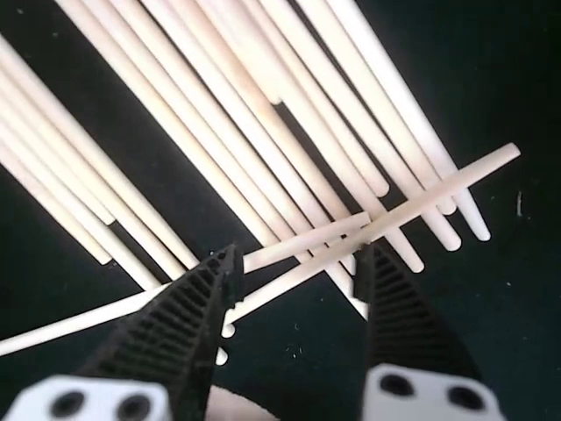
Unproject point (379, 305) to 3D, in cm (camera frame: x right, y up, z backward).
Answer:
(2.6, -2.5, -9.8)

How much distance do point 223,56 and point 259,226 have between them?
0.06 metres

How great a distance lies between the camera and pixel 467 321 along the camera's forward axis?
0.513ft

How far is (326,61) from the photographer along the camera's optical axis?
4.43 inches

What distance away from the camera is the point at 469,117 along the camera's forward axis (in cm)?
11.9

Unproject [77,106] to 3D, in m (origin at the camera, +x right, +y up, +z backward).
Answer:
(-0.060, 0.030, -0.122)

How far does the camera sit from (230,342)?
0.545ft

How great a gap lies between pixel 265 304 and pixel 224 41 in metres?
0.10

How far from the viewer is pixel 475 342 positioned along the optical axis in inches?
6.35

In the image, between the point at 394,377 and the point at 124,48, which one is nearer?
the point at 394,377

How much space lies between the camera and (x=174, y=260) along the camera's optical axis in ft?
0.48

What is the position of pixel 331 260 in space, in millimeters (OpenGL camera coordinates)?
(20, -20, -142)

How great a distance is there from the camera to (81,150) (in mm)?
127

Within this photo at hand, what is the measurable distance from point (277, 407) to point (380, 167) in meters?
0.12

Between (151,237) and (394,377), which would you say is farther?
(151,237)

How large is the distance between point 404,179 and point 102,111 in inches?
3.81

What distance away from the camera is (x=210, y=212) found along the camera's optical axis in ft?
0.45

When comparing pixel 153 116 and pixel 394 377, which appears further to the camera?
pixel 153 116

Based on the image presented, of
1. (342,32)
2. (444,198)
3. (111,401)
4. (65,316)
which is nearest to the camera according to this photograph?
(111,401)

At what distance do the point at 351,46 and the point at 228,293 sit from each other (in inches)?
3.07

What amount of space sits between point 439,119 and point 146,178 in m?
0.09

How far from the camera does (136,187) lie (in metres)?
0.14

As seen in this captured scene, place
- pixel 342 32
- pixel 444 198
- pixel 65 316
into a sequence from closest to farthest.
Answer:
pixel 342 32
pixel 444 198
pixel 65 316
